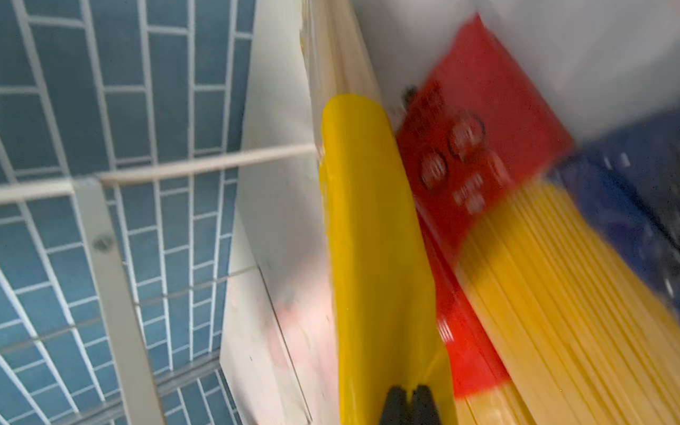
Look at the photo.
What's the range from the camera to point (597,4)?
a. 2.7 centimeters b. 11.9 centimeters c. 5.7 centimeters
b

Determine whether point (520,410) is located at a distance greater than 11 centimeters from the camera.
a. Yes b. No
a

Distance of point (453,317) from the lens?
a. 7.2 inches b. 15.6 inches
a

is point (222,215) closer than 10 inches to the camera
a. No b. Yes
a

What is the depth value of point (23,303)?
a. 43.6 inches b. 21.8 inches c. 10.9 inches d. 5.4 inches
b

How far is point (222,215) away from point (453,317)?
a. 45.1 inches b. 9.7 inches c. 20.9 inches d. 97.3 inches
c

